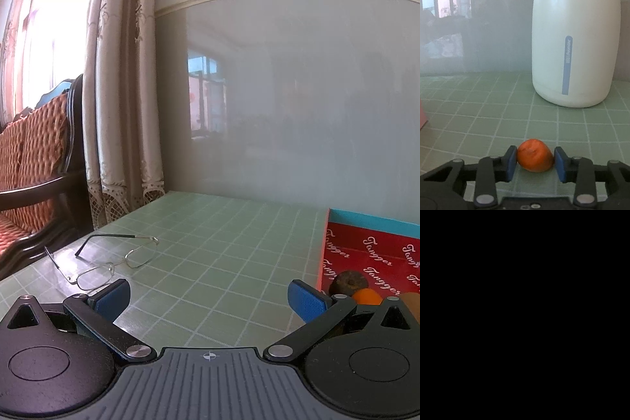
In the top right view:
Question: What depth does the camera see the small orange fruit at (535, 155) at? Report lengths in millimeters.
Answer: 144 millimeters, roughly.

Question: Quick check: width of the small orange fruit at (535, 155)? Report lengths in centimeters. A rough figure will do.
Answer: It's about 3 centimeters across.

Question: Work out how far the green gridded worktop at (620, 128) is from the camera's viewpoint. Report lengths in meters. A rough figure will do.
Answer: It's about 0.20 meters away.

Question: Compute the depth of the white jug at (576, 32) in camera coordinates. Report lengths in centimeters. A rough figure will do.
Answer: Maybe 18 centimeters.

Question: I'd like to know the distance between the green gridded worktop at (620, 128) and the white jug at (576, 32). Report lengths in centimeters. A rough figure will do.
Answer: Looks like 13 centimeters.

